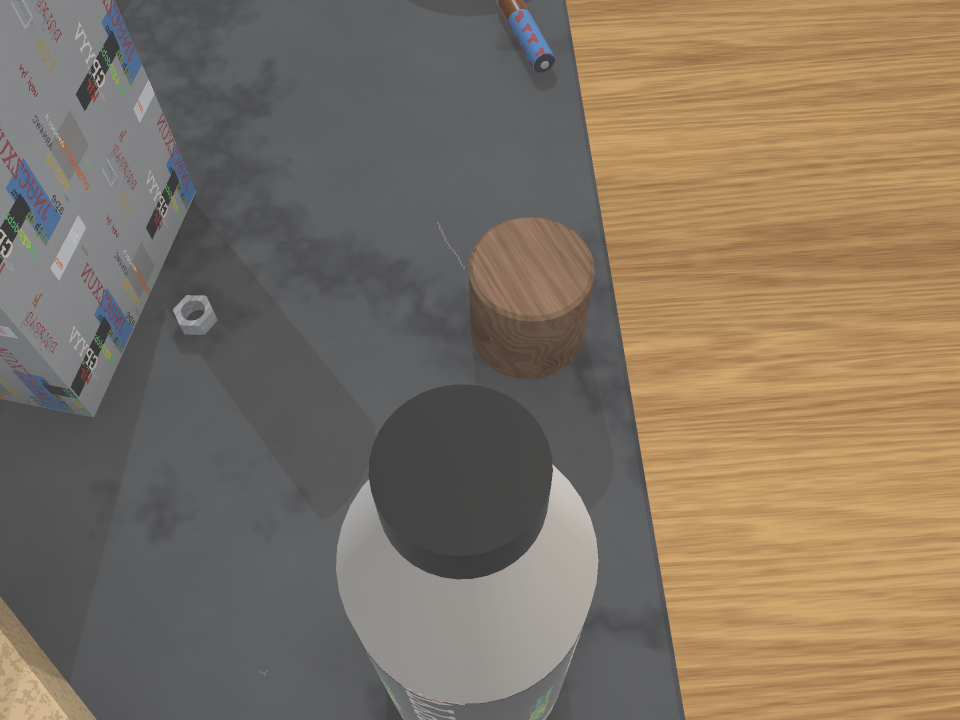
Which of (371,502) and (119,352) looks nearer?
(371,502)

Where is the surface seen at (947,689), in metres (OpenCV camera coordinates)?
(0.519, 0.366, 1.052)

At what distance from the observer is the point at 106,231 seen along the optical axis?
12.44 inches

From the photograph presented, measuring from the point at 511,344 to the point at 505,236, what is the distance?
0.118 feet

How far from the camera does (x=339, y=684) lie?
287 millimetres

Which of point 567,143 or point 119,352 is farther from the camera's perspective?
point 567,143

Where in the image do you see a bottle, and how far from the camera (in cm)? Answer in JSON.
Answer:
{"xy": [467, 560], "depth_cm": 14.9}

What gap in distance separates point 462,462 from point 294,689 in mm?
164

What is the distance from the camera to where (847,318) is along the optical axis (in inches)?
50.61

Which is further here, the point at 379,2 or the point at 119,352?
the point at 379,2

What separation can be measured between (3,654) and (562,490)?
17.4 cm

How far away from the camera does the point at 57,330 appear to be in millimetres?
298

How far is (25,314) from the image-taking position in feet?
0.917

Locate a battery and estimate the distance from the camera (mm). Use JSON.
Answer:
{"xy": [527, 34], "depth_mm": 406}

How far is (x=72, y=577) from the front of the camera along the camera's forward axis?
0.303 meters

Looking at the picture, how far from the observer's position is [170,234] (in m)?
0.362

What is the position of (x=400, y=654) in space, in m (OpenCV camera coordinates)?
(-0.015, 0.056, 0.181)

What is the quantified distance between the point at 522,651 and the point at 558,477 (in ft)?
0.117

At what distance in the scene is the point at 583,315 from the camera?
31.6 centimetres
